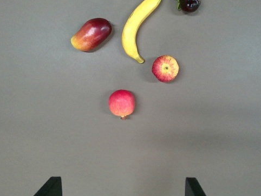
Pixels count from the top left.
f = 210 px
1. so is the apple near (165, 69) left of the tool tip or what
no
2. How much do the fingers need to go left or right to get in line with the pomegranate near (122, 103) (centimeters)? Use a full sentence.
The left-right offset of the pomegranate near (122, 103) with respect to the end effector is 3.1 centimeters left.
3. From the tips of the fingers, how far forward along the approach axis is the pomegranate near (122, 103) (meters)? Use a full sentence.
Along where the gripper points, the separation between its tips and the pomegranate near (122, 103) is 0.424 meters.
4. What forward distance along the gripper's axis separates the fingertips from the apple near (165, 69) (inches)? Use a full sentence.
The apple near (165, 69) lies ahead of the gripper tips, along the gripper axis, by 16.3 inches.
